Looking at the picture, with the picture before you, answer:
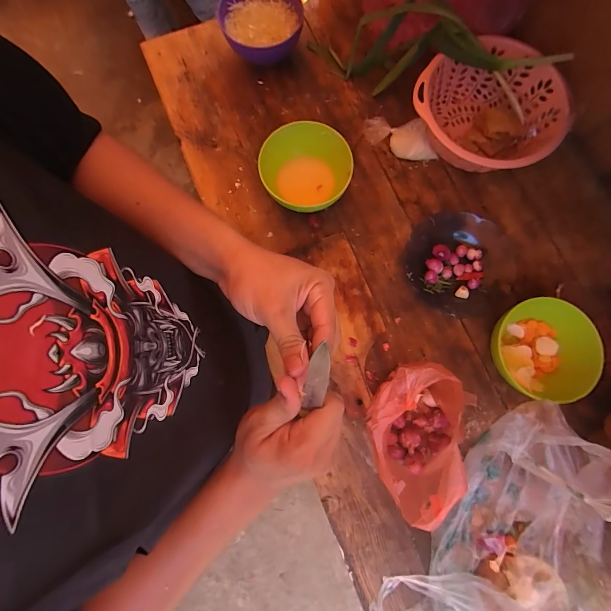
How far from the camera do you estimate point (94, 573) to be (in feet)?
0.577

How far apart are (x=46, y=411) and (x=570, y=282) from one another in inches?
27.83

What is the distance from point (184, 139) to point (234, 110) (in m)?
0.112

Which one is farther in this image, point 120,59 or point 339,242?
point 120,59

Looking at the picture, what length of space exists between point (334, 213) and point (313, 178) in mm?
71

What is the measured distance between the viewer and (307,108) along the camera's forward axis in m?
0.625

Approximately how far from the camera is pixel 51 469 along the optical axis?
170 mm

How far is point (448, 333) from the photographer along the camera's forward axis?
1.773 feet

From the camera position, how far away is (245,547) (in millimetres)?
1204

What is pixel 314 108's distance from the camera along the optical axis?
62.3 centimetres

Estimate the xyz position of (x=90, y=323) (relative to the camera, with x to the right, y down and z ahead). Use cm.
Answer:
(-13.0, 1.0, 20.0)

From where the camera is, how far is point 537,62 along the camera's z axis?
52.1 cm

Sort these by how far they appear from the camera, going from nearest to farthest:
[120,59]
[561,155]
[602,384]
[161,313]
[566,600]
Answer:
[161,313]
[566,600]
[602,384]
[561,155]
[120,59]

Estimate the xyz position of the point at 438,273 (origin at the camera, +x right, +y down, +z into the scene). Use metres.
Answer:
(0.226, -0.055, 0.540)

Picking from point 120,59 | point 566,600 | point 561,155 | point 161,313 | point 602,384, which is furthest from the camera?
point 120,59

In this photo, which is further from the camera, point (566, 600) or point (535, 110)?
point (535, 110)

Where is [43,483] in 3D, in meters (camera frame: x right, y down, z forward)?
(-0.129, 0.088, 0.166)

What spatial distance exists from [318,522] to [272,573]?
0.224 meters

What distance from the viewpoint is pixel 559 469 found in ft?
1.261

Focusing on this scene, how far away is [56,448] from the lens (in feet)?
0.568

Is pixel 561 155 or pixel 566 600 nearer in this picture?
pixel 566 600

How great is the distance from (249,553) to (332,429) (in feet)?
4.114

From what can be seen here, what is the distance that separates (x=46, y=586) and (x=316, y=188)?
0.557 meters
